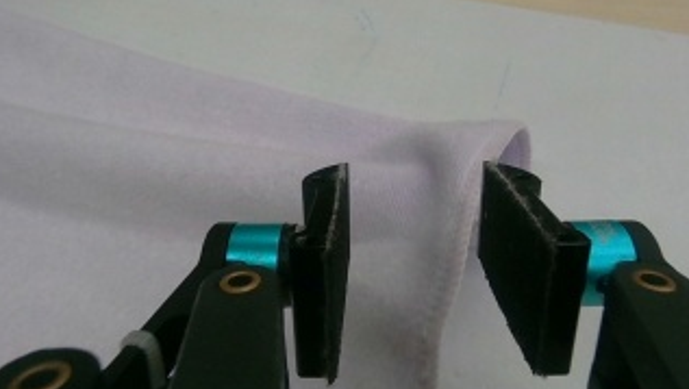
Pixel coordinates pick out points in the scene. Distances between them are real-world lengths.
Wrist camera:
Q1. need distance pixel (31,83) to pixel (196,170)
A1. 5.0 inches

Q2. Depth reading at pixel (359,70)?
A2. 9.3 inches

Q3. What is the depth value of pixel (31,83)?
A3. 9.8 inches

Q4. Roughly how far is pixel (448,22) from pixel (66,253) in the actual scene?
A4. 8.3 inches

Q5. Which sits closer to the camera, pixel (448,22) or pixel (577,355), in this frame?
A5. pixel (577,355)

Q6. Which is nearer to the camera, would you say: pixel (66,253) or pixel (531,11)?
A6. pixel (66,253)

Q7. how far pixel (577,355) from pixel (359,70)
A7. 6.3 inches

